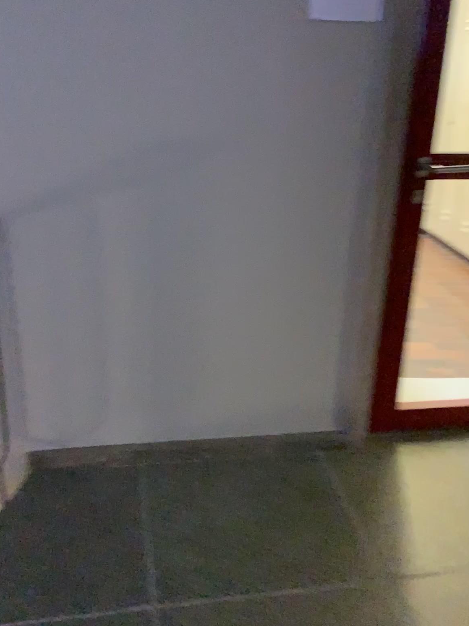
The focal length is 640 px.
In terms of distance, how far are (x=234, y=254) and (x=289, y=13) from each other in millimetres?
760

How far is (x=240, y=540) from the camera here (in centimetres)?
199

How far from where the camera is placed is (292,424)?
2457 mm

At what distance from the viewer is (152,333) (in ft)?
7.30

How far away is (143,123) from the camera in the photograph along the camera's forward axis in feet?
6.43

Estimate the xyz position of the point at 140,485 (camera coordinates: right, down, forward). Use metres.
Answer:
(-0.32, 0.59, 2.22)

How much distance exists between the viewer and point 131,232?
82.1 inches

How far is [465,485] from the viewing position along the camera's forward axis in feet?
7.57

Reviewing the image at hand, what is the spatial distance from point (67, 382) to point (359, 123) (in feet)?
4.30

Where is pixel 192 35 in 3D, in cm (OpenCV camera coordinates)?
(-13, -82, 189)

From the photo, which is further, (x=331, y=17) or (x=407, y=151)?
(x=407, y=151)

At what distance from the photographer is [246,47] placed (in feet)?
6.34

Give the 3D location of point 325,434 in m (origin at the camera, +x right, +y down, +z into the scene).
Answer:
(0.35, 0.46, 2.49)

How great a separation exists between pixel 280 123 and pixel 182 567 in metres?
1.37

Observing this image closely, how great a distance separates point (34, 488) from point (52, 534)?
254 millimetres

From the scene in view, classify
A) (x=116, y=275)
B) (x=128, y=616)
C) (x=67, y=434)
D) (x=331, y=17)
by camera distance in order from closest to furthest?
(x=128, y=616) < (x=331, y=17) < (x=116, y=275) < (x=67, y=434)

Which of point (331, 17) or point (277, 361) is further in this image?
point (277, 361)

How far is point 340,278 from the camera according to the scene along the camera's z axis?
228 cm

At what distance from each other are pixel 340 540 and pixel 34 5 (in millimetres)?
1816

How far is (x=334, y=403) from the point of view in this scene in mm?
2445

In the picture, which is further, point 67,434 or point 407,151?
point 67,434

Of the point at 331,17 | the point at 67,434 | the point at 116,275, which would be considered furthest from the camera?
the point at 67,434

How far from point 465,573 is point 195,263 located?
49.3 inches
